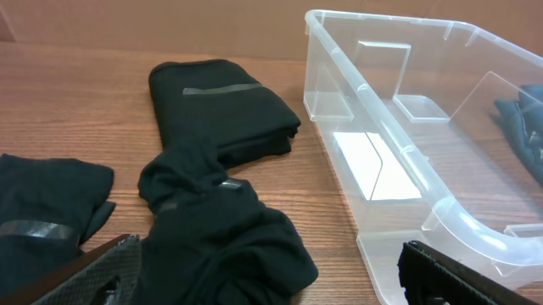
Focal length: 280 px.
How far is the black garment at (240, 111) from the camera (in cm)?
35.8
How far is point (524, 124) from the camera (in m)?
0.348
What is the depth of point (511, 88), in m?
0.364
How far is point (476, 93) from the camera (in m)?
0.417
